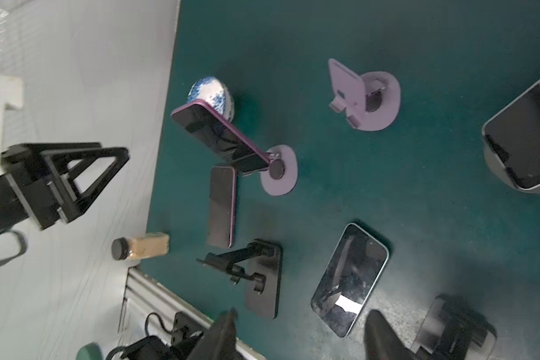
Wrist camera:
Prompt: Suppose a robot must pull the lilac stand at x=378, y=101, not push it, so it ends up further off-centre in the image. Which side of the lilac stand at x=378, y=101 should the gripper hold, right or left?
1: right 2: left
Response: 1

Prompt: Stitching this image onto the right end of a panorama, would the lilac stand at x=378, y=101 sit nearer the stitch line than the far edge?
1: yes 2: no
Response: 2

